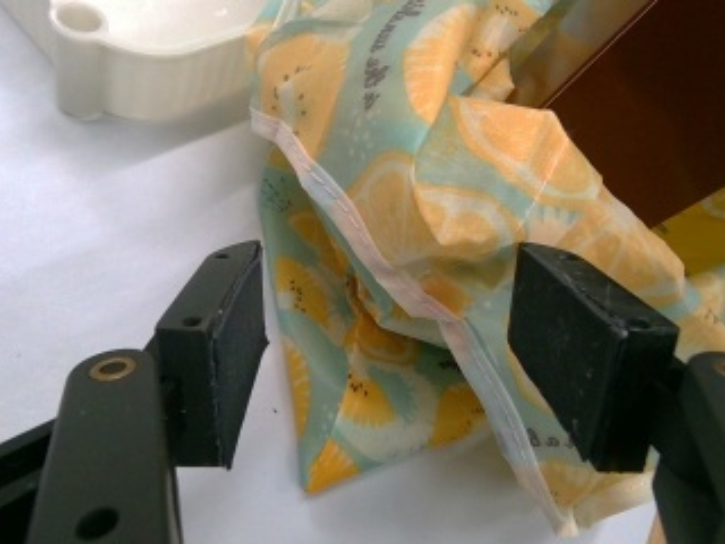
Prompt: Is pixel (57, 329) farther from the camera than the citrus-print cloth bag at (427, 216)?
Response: Yep.

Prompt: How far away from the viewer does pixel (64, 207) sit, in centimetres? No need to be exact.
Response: 16 cm.

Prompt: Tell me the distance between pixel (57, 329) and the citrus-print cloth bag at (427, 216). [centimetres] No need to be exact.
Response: 11 cm.

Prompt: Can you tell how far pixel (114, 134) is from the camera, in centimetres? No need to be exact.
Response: 18 cm.

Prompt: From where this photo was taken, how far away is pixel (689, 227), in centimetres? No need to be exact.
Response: 16 cm.

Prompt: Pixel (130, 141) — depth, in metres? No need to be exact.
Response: 0.18 m.

